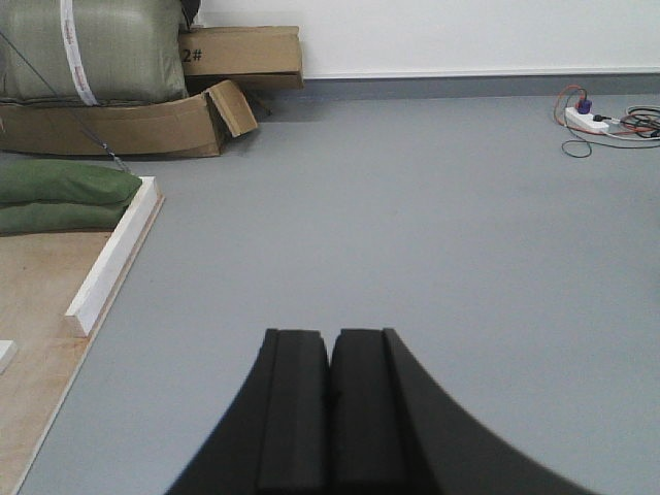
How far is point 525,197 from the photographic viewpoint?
1.800 meters

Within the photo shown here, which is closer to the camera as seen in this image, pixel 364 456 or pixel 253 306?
pixel 364 456

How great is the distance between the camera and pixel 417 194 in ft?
6.015

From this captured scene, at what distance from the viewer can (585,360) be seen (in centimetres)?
122.4

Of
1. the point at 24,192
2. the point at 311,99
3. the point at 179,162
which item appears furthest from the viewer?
the point at 311,99

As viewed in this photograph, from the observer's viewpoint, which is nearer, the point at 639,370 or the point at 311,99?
the point at 639,370

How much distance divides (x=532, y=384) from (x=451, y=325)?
0.237 m

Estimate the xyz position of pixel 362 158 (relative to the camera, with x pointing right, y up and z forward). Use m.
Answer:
(0.130, 0.290, 2.059)

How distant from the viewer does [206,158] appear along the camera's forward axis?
209.3 centimetres

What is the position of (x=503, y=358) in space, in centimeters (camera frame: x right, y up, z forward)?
(41.8, -31.0, 123.6)

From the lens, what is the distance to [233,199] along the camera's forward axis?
1838 mm

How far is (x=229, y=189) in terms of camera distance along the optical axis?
1890mm

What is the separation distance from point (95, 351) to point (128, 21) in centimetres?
119.0

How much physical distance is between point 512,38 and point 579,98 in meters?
0.448

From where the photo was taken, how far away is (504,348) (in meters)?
1.261

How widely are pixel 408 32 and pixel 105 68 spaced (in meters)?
1.313

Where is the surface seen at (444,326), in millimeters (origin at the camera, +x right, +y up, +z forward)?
(297, -250, 1322)

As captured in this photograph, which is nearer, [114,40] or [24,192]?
[24,192]

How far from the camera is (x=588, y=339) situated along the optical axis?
127.7 cm

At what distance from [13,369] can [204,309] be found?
1.515 ft

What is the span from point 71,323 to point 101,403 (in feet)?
0.770

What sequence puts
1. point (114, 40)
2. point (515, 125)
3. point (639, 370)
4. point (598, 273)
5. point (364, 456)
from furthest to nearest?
point (515, 125) → point (114, 40) → point (598, 273) → point (639, 370) → point (364, 456)

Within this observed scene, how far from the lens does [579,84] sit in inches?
97.87
